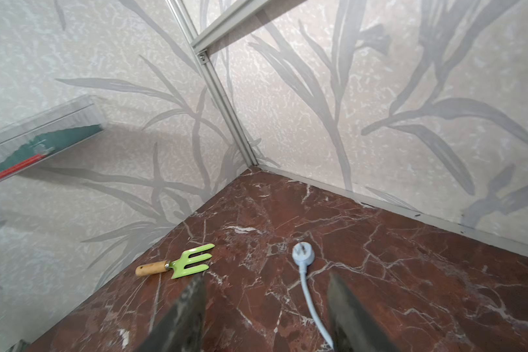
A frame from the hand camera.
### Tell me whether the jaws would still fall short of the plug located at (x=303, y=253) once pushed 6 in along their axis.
yes

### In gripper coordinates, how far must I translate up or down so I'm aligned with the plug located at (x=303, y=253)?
down by 8.8 in

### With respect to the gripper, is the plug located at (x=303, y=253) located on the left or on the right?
right

